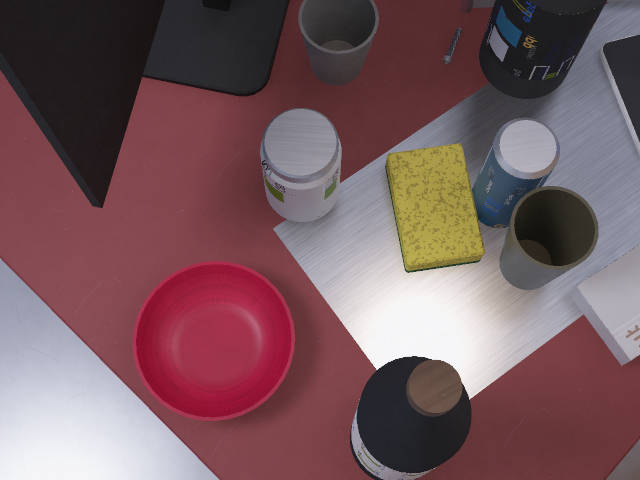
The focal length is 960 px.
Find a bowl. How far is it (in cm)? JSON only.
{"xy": [213, 340], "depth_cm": 84.2}
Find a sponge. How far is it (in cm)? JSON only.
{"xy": [434, 208], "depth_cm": 85.4}
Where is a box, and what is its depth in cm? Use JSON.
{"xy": [614, 304], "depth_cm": 82.9}
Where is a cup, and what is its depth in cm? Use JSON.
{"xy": [338, 34], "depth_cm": 92.2}
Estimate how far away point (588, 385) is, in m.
0.835
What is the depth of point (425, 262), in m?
0.840
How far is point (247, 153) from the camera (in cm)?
89.9
